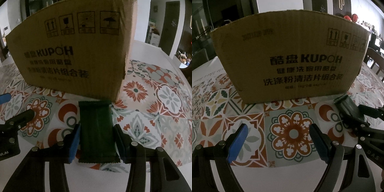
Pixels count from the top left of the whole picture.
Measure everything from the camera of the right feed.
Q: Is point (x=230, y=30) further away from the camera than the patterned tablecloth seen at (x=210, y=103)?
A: nope
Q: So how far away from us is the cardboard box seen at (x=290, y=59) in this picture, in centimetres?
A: It's 10.5 centimetres away.
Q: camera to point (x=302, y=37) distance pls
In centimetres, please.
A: About 8.5 centimetres from the camera.
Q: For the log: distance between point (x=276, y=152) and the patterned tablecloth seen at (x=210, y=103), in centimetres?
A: Looks like 21.3 centimetres.
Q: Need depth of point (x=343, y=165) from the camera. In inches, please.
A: Point (x=343, y=165) sits about 3.6 inches away.
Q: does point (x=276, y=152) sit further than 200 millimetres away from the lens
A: nope
